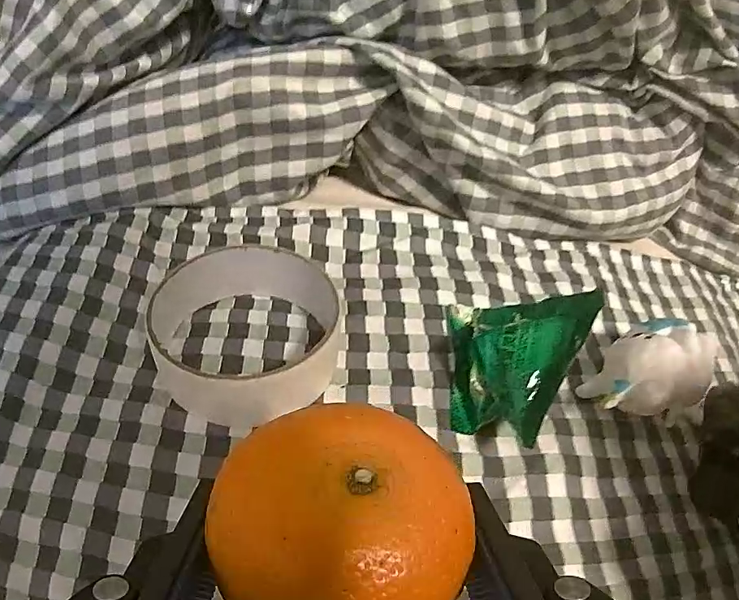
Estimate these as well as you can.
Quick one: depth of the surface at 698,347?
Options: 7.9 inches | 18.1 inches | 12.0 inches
7.9 inches
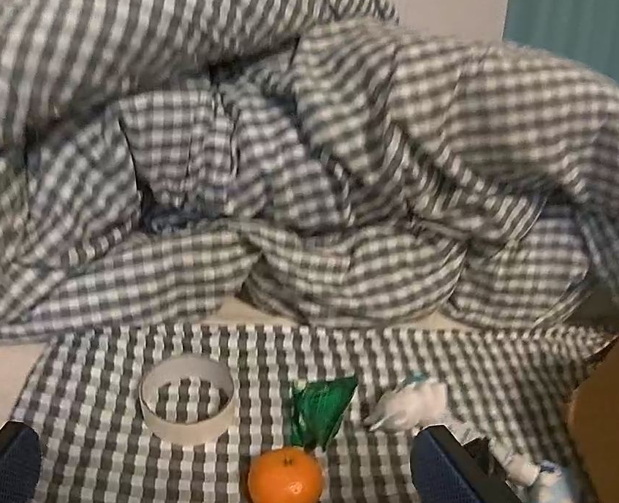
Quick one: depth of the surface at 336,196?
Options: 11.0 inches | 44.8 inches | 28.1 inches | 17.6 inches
17.6 inches
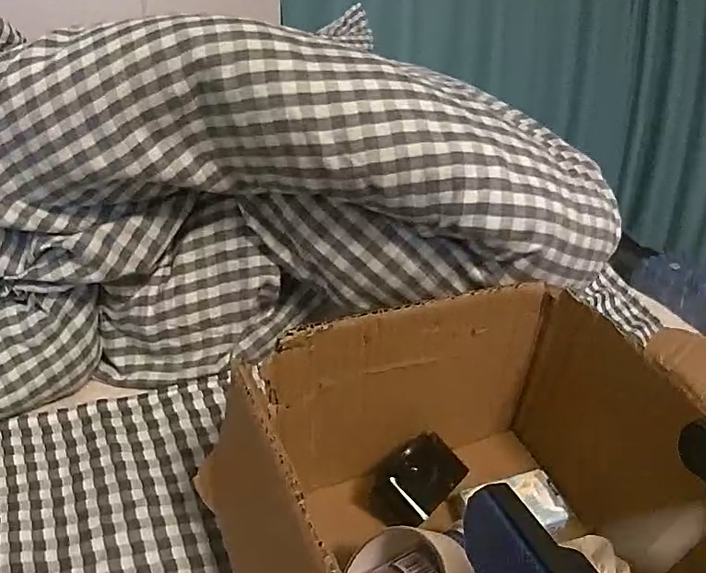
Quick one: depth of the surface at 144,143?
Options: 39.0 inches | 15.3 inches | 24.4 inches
15.3 inches
